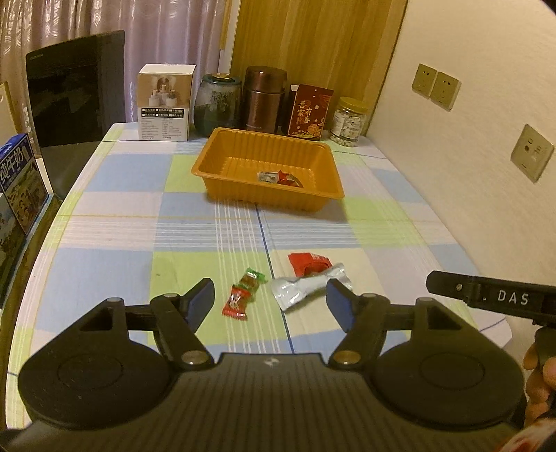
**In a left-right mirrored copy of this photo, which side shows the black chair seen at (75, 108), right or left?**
right

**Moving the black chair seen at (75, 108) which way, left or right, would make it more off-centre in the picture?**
left

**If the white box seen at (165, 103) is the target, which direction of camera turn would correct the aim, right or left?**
left

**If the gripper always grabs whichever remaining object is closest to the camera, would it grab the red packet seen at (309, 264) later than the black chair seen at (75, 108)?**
no

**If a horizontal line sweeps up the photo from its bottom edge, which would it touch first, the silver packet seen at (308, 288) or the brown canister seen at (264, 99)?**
the silver packet

